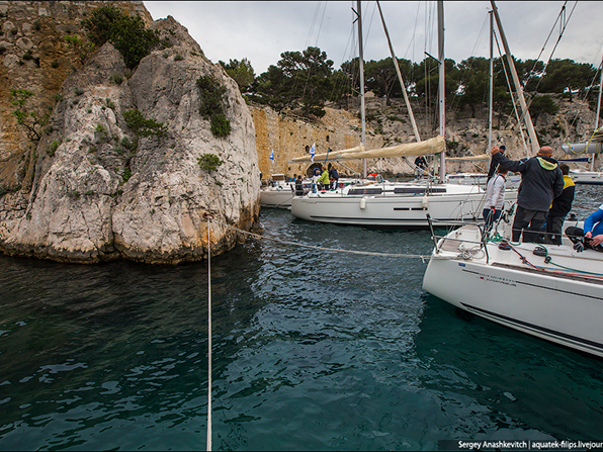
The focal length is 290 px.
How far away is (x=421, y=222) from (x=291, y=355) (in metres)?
10.4

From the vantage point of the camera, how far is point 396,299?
645cm

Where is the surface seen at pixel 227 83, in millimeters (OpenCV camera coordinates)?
(-3149, -6114, 12484)

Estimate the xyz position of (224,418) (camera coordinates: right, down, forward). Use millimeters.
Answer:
(-949, 2384, 3617)

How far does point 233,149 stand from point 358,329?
29.5 ft

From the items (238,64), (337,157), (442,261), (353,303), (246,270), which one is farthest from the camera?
(238,64)

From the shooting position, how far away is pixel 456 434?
10.4 ft

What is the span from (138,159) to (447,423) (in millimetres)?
11506

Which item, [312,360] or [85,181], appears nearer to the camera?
[312,360]

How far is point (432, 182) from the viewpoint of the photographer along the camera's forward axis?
14.7 m

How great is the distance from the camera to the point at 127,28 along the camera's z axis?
500 inches

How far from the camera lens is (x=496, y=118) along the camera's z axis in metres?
48.5

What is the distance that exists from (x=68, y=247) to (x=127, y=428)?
8139 millimetres

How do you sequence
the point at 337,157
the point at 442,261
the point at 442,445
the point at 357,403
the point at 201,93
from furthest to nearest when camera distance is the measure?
1. the point at 337,157
2. the point at 201,93
3. the point at 442,261
4. the point at 357,403
5. the point at 442,445

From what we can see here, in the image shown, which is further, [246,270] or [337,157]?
[337,157]

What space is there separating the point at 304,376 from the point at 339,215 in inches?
427

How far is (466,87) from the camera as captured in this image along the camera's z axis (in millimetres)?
47529

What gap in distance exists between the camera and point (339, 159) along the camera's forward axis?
1718cm

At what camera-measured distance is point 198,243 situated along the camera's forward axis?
9.57 m

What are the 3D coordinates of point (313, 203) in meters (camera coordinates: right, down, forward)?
(0.66, -1.18, 15.24)

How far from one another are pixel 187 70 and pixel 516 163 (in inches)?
463

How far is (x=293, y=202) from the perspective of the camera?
53.0 feet

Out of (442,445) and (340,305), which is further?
(340,305)
